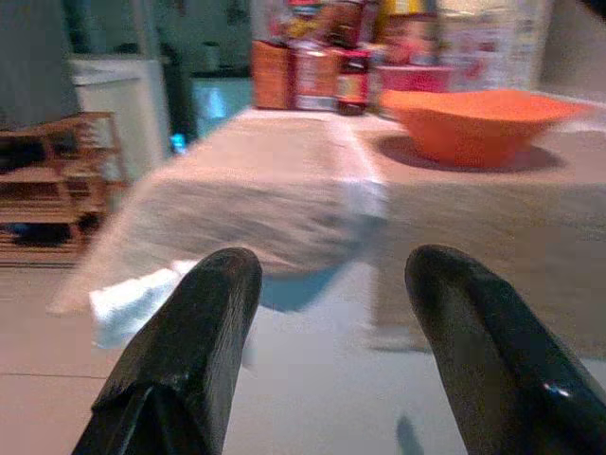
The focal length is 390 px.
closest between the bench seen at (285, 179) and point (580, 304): the bench seen at (285, 179)
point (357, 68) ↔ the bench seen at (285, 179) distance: 41 cm
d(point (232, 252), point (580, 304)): 42 cm
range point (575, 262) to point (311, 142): 30 cm
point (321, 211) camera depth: 34 cm
